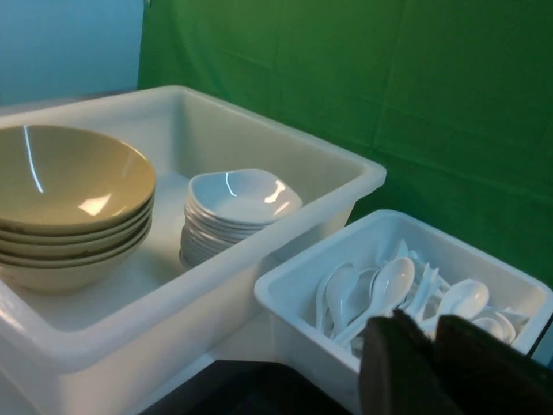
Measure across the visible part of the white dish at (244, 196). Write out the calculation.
Physical size ≈ 12.4 cm
Edge pixels: (192, 197), (299, 197)
Apparent size = 299 - 192 = 107 px
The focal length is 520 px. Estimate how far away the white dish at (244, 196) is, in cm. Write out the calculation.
Distance from the camera = focal length * physical size / apparent size = 520 * 12.4 / 107 = 60.3 cm
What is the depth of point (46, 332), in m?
0.37
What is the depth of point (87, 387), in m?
0.42
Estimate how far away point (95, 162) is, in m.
0.66
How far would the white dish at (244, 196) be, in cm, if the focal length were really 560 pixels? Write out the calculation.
Distance from the camera = focal length * physical size / apparent size = 560 * 12.4 / 107 = 64.9 cm
